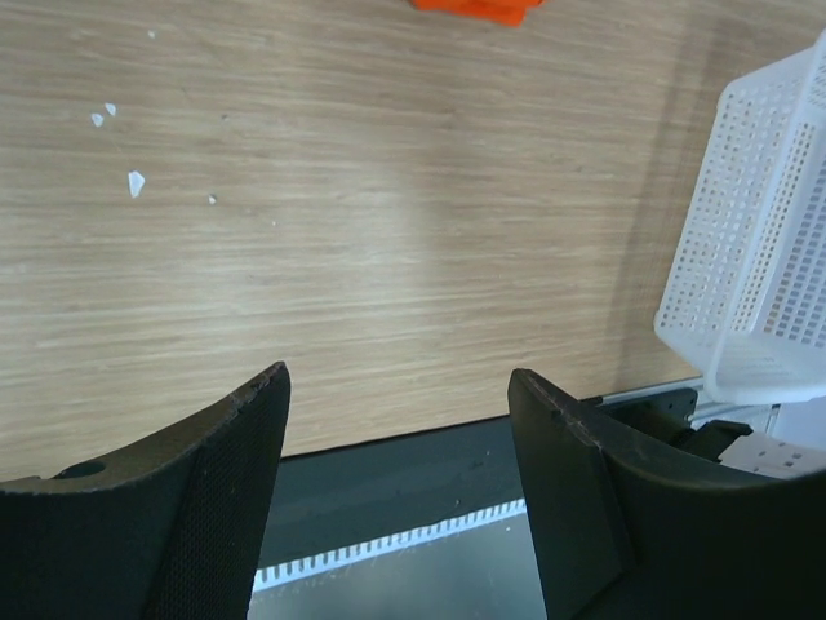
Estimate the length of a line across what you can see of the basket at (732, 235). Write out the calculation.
Physical size ≈ 32.0 cm
Opposite edges: (740, 79), (740, 403)
Apparent size = 403 - 79 = 324 px
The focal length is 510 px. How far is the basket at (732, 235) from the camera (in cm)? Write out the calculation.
Distance = focal length × physical size / apparent size = 510 × 32.0 / 324 = 50.4 cm
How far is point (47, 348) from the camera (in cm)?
33.0
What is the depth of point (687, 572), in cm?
6.1
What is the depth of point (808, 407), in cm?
71.7
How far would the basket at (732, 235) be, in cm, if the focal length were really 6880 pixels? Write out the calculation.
Distance = focal length × physical size / apparent size = 6880 × 32.0 / 324 = 679.5 cm
